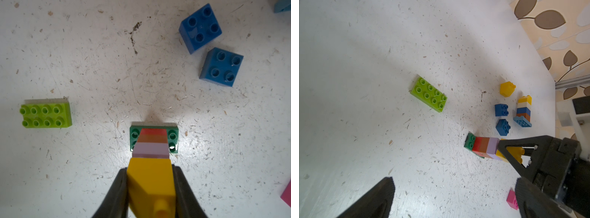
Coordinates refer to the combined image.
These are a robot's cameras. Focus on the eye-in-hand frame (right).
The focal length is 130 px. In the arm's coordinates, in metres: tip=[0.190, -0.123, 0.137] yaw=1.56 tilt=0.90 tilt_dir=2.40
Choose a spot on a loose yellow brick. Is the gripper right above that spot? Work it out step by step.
Loose yellow brick: at (507, 89)
Spot straight below the gripper: (401, 159)
Error right in the picture ≈ 0.275 m
Error up in the picture ≈ 0.156 m
Picture right, in the arm's axes = (cos(yaw), sin(yaw)) = (cos(1.56), sin(1.56)) = (0.011, 1.000)
Picture up, in the arm's axes = (-sin(yaw), cos(yaw)) = (-1.000, 0.011)
Move = error right * picture right + error up * picture up = 0.275 * (0.011, 1.000) + 0.156 * (-1.000, 0.011) = (-0.153, 0.277) m
Goal = tip + move = (0.190, -0.123) + (-0.153, 0.277) = (0.037, 0.154) m
Length of the move = sqrt((-0.153)^2 + 0.277^2) = 0.316 m
Lined up (within 0.02 m)? 0.316 >= 0.02, so no
